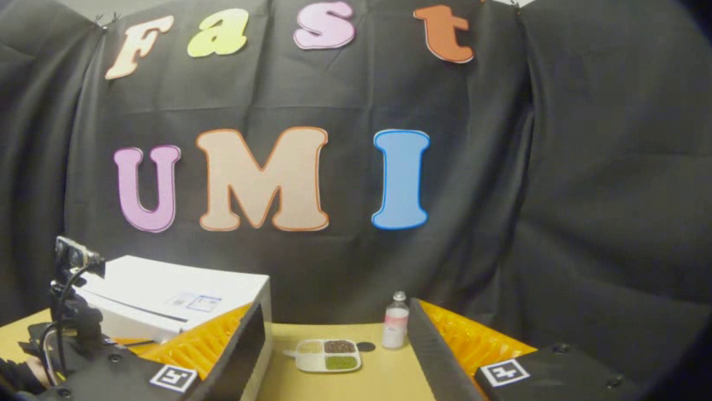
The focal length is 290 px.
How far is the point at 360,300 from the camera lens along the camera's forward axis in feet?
2.684

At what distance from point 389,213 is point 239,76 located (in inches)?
25.37

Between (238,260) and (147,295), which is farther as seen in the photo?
(238,260)

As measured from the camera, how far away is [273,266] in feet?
2.521

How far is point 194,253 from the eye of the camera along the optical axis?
741 millimetres

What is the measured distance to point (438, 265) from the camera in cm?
80.8

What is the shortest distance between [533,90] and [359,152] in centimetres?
63.7

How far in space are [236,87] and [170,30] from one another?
1.547ft

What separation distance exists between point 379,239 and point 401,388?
0.476m

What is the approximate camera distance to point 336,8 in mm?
719

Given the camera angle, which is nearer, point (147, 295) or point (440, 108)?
point (147, 295)

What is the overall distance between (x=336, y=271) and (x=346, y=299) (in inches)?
4.67

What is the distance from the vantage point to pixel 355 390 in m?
0.495

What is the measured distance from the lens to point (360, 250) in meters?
0.789

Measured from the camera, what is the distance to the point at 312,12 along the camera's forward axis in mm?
717

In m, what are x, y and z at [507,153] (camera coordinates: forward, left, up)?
(0.760, -0.476, 0.157)

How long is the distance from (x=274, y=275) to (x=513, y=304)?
2.557 ft

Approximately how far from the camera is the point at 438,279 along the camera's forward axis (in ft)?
2.714

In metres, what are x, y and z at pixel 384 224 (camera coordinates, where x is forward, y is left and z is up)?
(0.781, -0.080, -0.077)

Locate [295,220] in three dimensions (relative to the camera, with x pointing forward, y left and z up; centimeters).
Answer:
(75.7, 16.7, -6.5)
